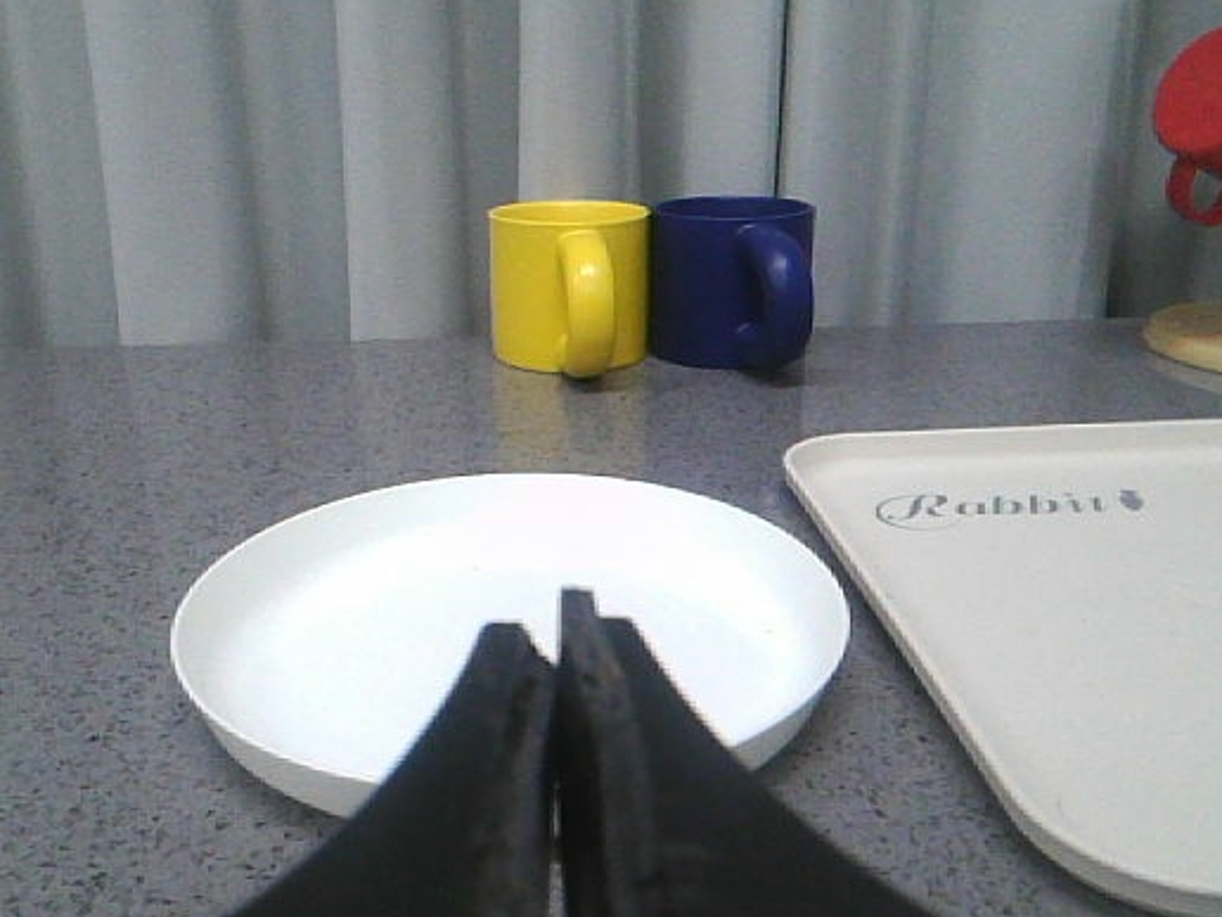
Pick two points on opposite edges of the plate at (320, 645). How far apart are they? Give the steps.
Physical size ≈ 17.9 cm
Edges: (178, 671), (841, 594)
Apparent size = √((841 − 178)² + (671 − 594)²) = 667 px
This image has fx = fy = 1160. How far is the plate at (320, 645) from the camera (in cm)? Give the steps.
Distance = focal length × physical size ÷ apparent size = 1160 × 17.9 ÷ 667 = 31.1 cm
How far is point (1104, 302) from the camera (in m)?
0.71
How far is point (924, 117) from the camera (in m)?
0.68
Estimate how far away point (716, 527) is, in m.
0.38
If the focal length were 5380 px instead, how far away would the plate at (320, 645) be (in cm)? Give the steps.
Distance = focal length × physical size ÷ apparent size = 5380 × 17.9 ÷ 667 = 144.4 cm
